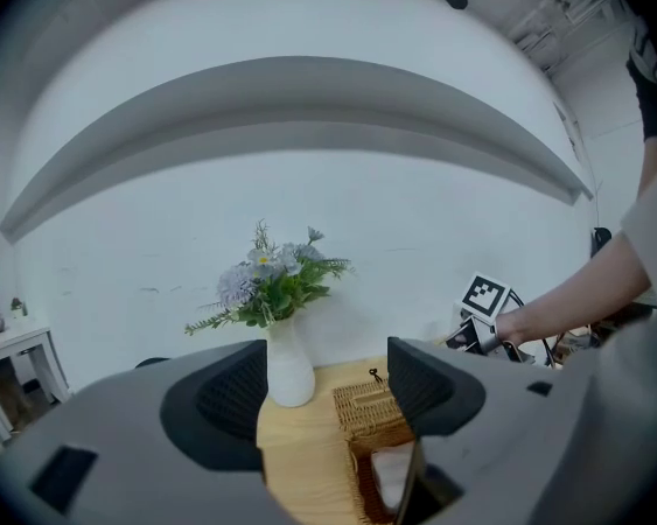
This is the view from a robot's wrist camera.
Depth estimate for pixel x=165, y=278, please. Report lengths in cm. Estimated at 37.2 cm.
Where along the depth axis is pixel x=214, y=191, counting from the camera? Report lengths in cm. Close to 38.3 cm.
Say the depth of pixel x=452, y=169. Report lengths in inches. I'd say 18.7 in.
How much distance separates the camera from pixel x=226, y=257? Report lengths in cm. 39.7 cm from the camera.
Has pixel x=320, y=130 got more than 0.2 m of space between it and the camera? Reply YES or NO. YES.
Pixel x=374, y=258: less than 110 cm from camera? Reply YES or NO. YES.
